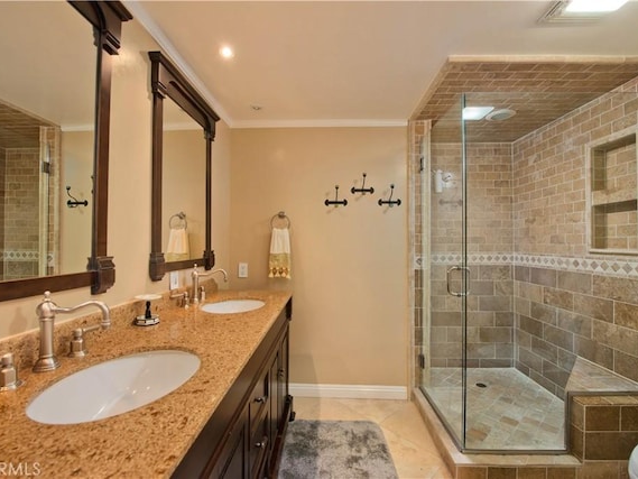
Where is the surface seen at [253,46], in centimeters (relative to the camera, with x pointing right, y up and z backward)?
(-35, 102, -150)

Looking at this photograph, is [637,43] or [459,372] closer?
[637,43]

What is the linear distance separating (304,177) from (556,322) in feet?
7.77

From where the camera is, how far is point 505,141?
2664 millimetres

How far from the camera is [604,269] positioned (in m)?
1.97

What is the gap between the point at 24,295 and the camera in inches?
31.4

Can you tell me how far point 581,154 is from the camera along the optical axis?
214 centimetres

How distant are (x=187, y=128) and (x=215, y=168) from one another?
447 millimetres

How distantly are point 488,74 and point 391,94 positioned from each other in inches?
22.9

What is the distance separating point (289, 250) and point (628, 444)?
7.39 ft

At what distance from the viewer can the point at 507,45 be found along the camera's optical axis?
1.55 meters

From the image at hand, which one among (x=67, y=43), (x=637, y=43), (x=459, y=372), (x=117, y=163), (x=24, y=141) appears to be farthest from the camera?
(x=459, y=372)

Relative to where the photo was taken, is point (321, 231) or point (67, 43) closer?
point (67, 43)

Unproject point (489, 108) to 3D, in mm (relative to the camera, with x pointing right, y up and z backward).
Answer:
(1256, 969, -2122)

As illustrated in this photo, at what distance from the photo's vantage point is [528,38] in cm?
150

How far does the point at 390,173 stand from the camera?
7.89 ft

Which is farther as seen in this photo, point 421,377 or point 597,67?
point 421,377

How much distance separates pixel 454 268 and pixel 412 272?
1.15 ft

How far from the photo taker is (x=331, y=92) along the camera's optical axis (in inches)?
77.4

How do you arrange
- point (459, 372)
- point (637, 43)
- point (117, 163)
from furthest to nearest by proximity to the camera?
point (459, 372)
point (637, 43)
point (117, 163)

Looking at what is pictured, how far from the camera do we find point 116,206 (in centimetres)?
116

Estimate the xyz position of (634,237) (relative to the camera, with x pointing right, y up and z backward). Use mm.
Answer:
(1970, 13, -1819)

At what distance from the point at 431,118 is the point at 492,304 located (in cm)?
179
